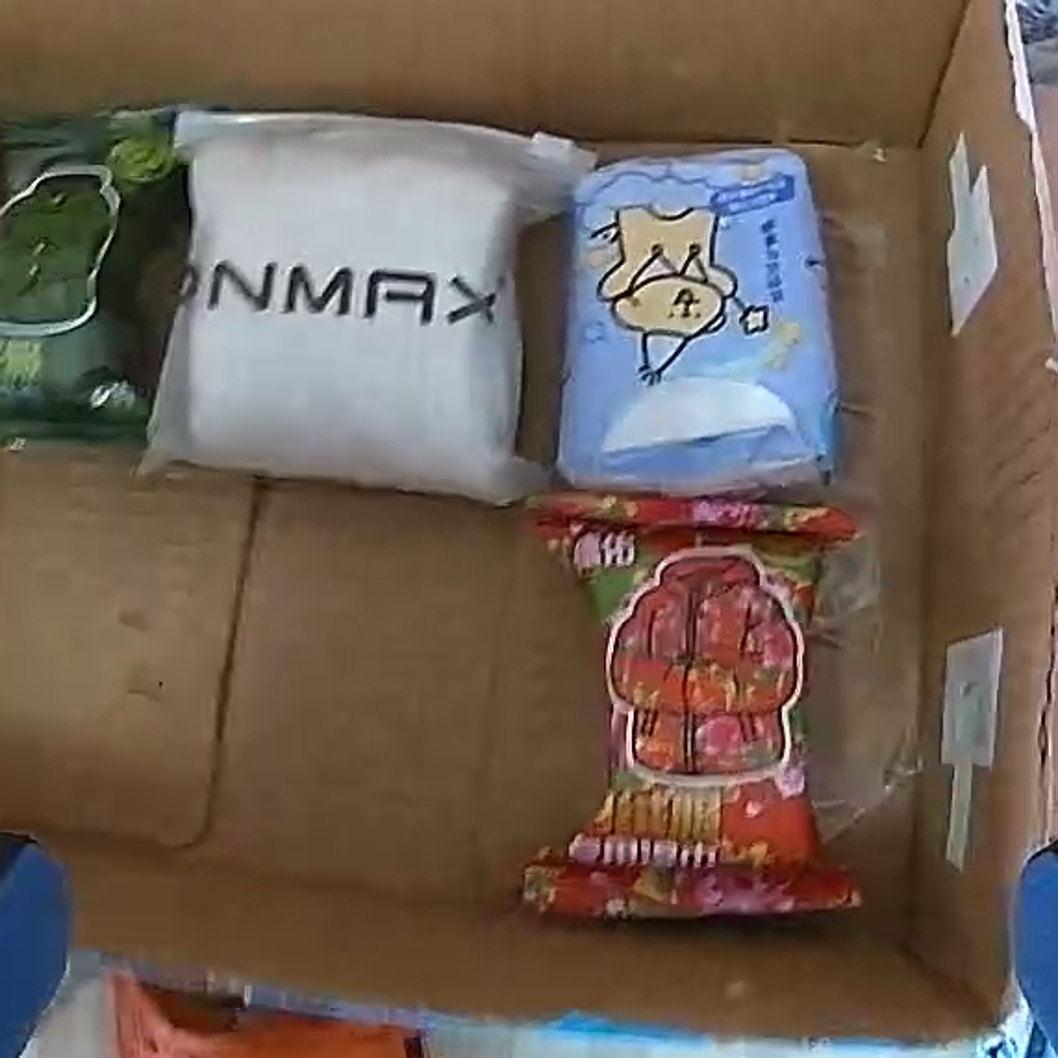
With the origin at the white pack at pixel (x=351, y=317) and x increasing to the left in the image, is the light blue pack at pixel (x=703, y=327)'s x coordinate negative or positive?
negative
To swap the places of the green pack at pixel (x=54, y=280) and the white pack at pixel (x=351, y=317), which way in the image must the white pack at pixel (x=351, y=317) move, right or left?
left
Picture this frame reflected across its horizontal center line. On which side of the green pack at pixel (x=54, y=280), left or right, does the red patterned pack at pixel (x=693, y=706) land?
right
